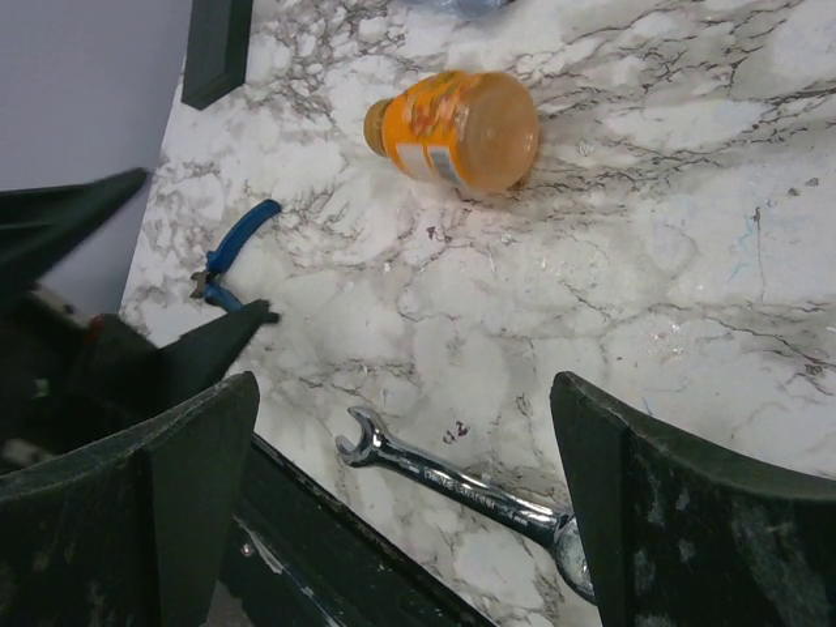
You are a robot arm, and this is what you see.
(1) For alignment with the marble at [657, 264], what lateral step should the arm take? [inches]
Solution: right 4.9 in
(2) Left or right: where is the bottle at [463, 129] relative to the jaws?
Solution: right
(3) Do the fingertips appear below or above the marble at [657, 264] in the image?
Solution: below
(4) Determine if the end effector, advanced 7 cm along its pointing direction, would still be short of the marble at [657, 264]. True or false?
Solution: true
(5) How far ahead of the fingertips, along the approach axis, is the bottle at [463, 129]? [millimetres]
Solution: ~164 mm
